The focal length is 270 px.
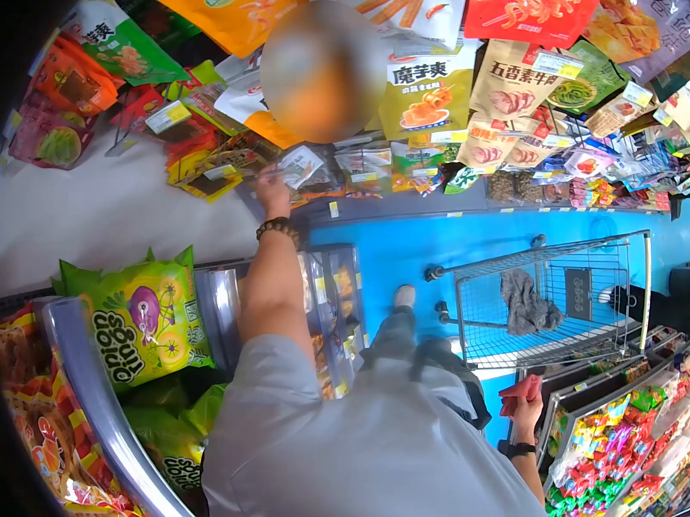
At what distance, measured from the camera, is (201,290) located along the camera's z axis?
1.159 feet

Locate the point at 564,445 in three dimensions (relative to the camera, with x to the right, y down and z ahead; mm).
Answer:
(1032, 949, 711)

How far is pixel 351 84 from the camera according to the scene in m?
0.499

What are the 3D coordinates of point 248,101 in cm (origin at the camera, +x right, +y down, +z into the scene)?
(-16.5, -24.7, 35.2)

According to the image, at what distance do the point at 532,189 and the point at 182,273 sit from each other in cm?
150.1

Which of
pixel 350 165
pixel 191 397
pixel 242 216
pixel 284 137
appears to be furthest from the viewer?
pixel 242 216

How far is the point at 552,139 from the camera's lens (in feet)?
1.486

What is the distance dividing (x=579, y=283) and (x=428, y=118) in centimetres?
97.3

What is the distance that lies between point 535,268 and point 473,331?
1.480 ft

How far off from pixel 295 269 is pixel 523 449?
670 millimetres

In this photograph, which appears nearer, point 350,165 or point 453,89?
point 453,89

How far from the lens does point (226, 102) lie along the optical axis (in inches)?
12.98

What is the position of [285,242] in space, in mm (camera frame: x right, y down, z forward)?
(-116, -31, 505)

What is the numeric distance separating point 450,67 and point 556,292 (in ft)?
3.729

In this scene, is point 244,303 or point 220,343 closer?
point 220,343

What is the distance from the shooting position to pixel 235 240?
1152 millimetres

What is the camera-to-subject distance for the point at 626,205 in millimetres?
973

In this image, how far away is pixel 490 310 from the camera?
1.057m

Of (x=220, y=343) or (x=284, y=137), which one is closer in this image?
(x=220, y=343)

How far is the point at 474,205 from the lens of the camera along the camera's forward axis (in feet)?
4.165

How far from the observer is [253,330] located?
1.210 ft

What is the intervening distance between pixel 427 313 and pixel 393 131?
4.172 feet

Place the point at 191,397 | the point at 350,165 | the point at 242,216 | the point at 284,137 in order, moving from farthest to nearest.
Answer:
the point at 242,216 > the point at 350,165 > the point at 284,137 > the point at 191,397
